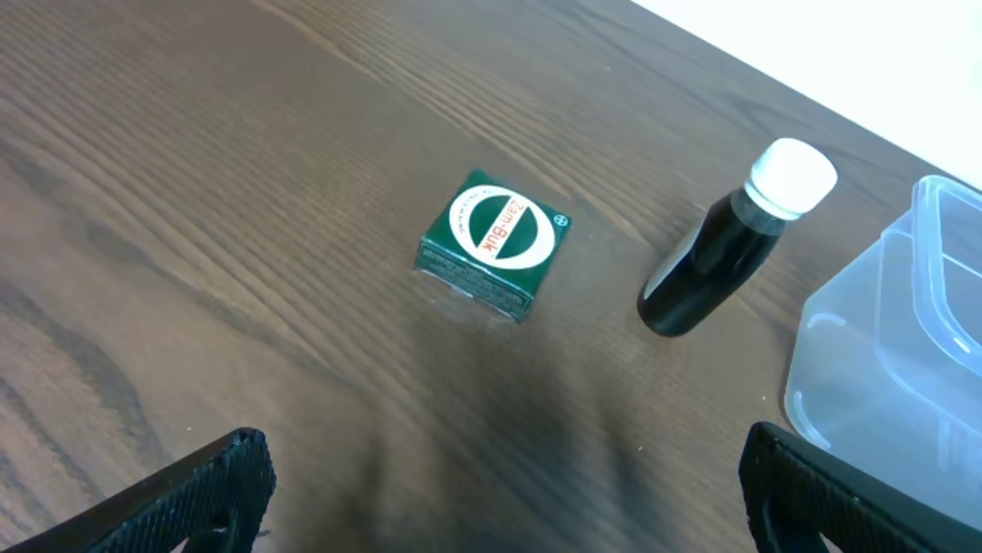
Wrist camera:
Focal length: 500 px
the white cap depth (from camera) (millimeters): 202
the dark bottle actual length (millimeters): 115
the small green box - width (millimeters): 60
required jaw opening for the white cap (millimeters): 29
